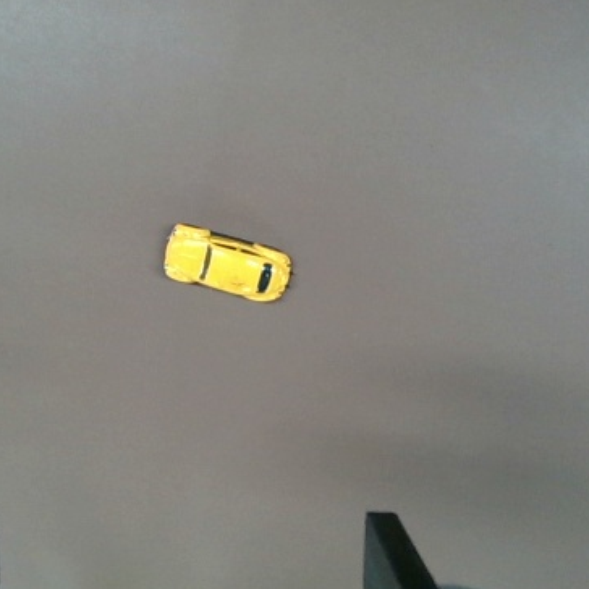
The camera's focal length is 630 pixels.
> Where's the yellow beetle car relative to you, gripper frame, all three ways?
3.6 centimeters right, 3.9 centimeters up, 36.5 centimeters forward
